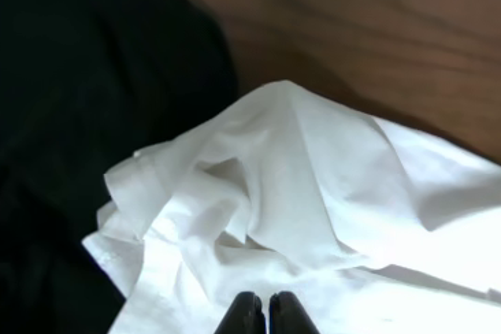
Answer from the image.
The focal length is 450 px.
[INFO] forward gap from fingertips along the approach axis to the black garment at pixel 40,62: 18cm.
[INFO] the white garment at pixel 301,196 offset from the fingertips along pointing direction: 10cm.
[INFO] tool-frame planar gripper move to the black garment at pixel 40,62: 13cm to the left, 1cm up.
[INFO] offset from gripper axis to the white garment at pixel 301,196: 2cm to the right, 3cm down.
